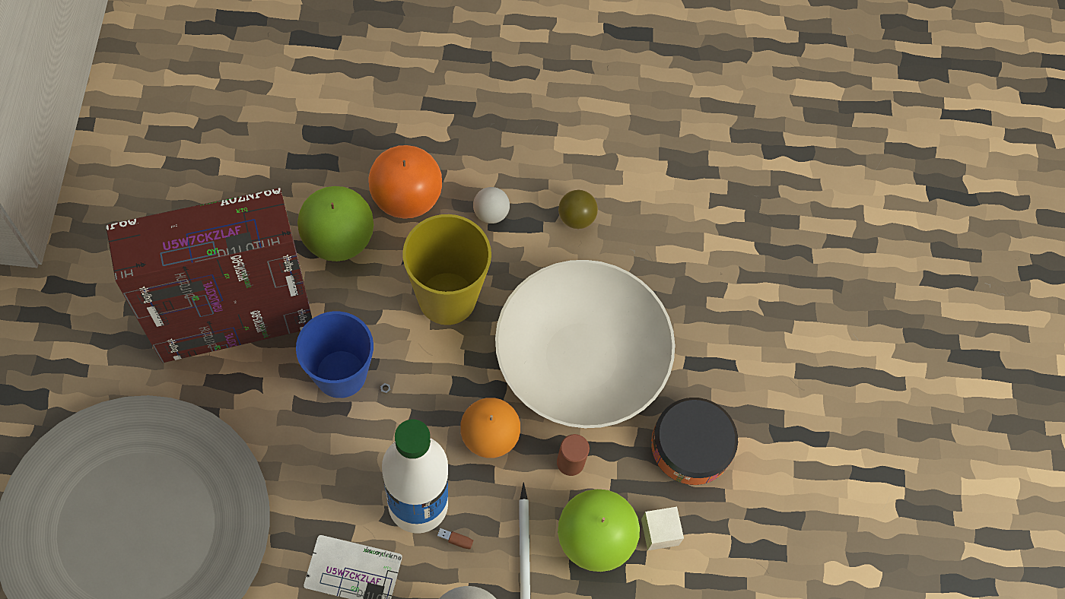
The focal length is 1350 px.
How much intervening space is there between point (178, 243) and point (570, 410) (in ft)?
1.411

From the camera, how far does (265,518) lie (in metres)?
1.318

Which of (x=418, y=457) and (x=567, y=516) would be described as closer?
(x=418, y=457)

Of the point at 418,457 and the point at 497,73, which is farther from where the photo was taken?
the point at 497,73

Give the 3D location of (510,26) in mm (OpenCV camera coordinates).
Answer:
(-25, -319, 1577)

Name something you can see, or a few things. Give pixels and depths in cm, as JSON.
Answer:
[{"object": "can", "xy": [694, 441], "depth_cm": 135.5}, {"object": "bottle", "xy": [415, 478], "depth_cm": 118.9}]

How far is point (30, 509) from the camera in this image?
131.4 cm

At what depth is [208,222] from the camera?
1.222 meters

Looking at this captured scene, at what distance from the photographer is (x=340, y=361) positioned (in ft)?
4.592

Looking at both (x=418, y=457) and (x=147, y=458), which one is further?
(x=147, y=458)

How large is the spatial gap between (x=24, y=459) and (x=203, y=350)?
20.2cm

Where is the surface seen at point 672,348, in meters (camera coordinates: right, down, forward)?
(0.144, 0.050, 1.380)

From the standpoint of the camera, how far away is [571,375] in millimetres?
1408

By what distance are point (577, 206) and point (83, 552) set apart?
610mm

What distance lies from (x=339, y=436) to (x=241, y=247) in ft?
0.832

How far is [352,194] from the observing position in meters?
1.408

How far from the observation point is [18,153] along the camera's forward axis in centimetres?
133.0

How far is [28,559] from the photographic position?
4.249 ft
